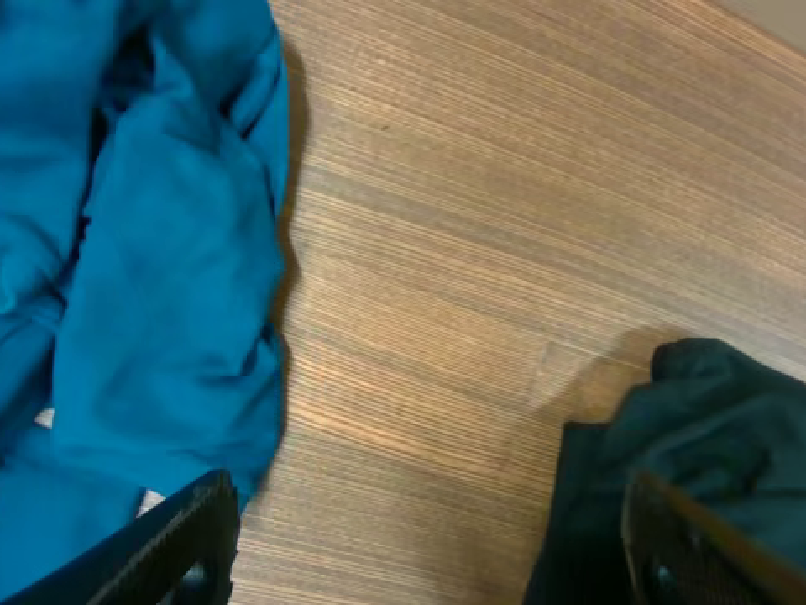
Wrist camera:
In tool coordinates, the vertical delta from the gripper's pointing axis to the bright blue cloth garment @ (93, 111) is 42 mm up.
The gripper's remaining advance to be level with the black cloth @ (727, 427) is 188 mm.
To center on the bright blue cloth garment @ (93, 111), the arm must translate left.
